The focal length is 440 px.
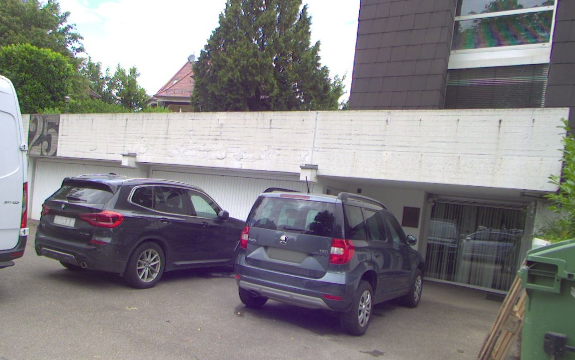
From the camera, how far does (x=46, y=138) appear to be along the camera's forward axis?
13648mm

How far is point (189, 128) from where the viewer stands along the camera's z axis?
1109 centimetres

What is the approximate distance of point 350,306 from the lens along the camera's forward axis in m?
5.06

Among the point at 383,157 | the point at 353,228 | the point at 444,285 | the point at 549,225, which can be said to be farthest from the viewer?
the point at 444,285

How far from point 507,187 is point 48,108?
46.9ft

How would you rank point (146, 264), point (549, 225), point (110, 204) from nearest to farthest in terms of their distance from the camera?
point (110, 204) → point (146, 264) → point (549, 225)

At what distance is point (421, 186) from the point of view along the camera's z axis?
930 cm

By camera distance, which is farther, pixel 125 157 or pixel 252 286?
pixel 125 157

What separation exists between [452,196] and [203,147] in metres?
6.14

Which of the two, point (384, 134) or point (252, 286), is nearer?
point (252, 286)

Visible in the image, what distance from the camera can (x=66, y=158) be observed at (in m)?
13.3

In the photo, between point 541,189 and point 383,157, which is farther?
point 383,157

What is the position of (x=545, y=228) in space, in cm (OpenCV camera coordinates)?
(444, 82, 796)

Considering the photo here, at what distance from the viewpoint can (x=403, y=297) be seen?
726 centimetres

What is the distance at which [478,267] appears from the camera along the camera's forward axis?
10641 mm

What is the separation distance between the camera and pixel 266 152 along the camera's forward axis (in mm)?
10038

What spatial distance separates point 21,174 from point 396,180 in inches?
254

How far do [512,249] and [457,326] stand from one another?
4.77 meters

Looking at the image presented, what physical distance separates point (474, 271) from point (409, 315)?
456 centimetres

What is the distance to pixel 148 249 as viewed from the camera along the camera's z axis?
6.38 meters

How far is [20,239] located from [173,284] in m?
2.59

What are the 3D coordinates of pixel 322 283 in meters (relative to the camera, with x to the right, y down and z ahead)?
(0.40, 1.14, 4.97)

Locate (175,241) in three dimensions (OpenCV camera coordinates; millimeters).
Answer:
(-1812, 950, 6873)
